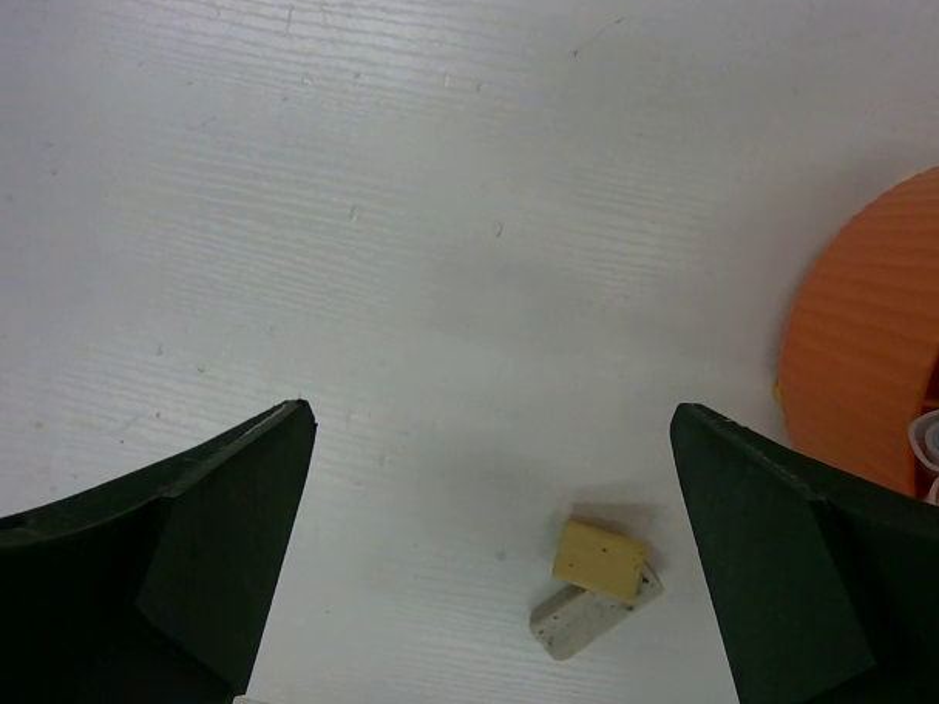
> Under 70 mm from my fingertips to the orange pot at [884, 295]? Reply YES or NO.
NO
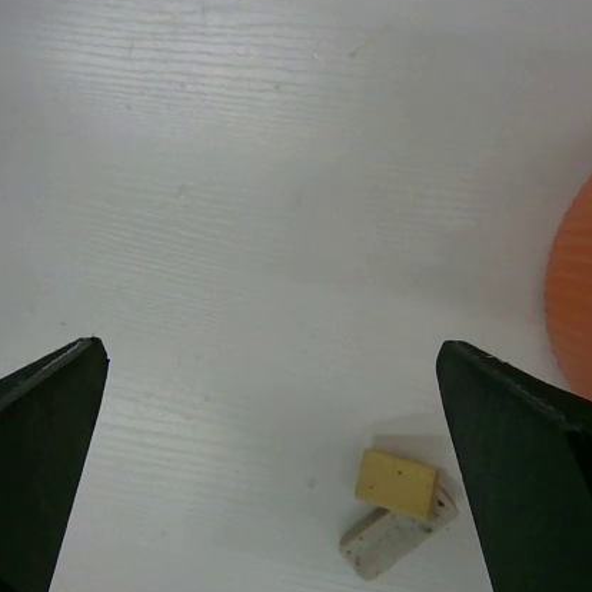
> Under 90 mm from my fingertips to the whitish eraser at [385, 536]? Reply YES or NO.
NO
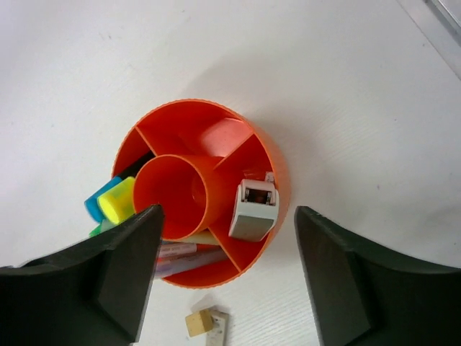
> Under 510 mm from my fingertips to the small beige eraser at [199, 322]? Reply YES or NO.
YES
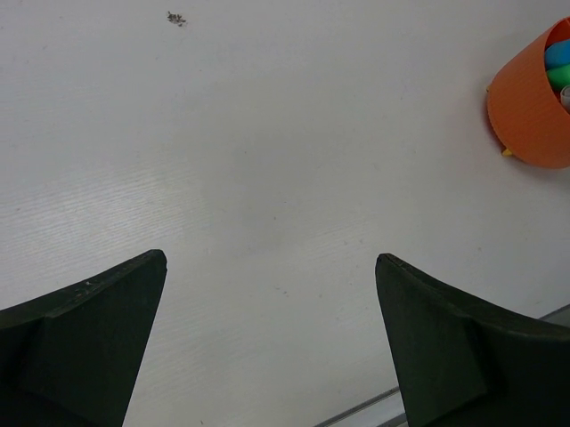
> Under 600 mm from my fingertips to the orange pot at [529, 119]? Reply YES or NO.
YES
